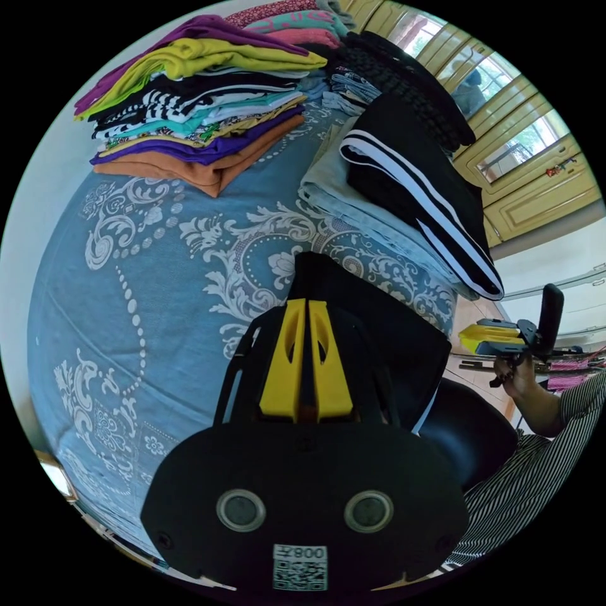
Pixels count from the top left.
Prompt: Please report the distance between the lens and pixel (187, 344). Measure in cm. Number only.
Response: 21.3

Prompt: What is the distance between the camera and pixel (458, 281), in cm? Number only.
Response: 27.9

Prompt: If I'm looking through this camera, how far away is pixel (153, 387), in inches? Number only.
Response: 7.6

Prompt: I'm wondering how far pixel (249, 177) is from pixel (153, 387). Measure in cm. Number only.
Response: 38.0

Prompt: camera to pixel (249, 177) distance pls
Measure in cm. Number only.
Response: 25.3

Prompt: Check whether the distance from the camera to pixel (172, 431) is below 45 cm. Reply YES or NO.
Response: YES

